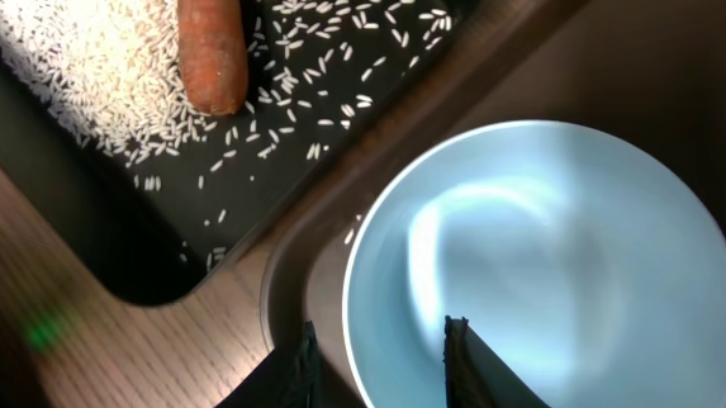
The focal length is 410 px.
What distance separates the surface at 436,86 from the camera? -> approx. 0.180 m
please estimate depth for the surface at 148,402 -> approx. 0.189 m
What's the range from the camera to the surface at 284,392? -> approx. 0.065 m
Camera-wise, the surface at 218,250 or the surface at 542,175, which is closer? -> the surface at 542,175
Less than 0.2 m between the lens and the surface at 672,254? -> yes
Estimate the camera's range to the surface at 256,312. -> approx. 0.186 m
